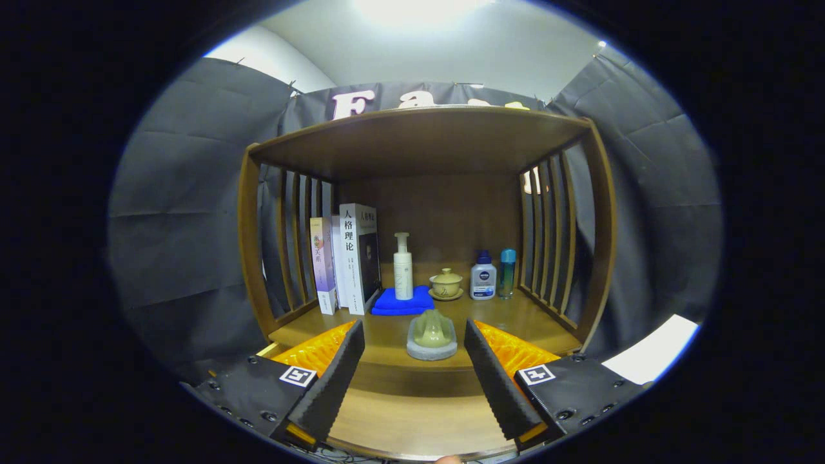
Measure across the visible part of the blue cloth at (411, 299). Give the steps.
Physical size ≈ 12.6 cm
Edge pixels: (374, 303), (431, 298)
Size in the image = √((431 − 374)² + (303 − 298)²) = 57 px
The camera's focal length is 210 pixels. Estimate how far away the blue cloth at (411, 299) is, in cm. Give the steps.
Depth = focal length × physical size ÷ size in the image = 210 × 12.6 ÷ 57 = 46.4 cm
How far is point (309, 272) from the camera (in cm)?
44.8
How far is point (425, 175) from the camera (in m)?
0.558
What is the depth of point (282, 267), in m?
0.357
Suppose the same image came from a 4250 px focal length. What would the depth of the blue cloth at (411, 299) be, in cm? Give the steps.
Depth = focal length × physical size ÷ size in the image = 4250 × 12.6 ÷ 57 = 939.5 cm
